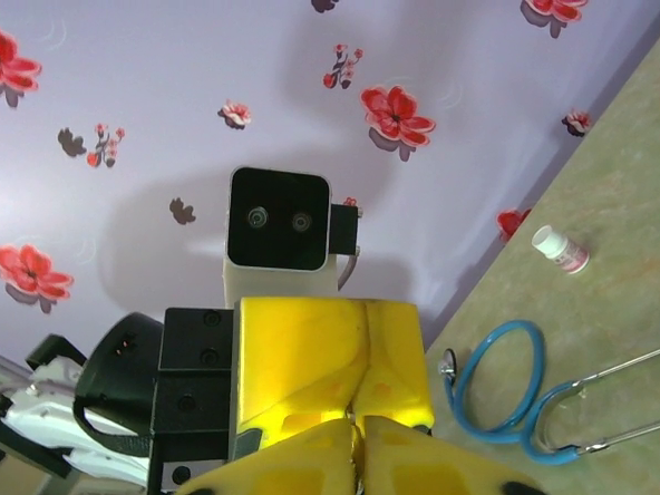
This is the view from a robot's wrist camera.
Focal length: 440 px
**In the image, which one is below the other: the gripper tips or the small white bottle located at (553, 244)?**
The gripper tips appear below the small white bottle located at (553, 244) in the image.

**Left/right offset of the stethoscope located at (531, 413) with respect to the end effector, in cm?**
Roughly 15.3cm right.

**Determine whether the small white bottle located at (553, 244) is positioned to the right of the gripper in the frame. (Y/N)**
Y

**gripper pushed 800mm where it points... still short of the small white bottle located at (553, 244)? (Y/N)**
N

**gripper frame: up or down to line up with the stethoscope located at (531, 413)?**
Move the gripper down.

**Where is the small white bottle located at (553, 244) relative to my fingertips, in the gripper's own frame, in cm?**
Move 19.7cm right, 8.4cm down and 32.4cm forward.

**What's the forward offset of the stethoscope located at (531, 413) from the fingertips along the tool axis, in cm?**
Still 21.5cm.

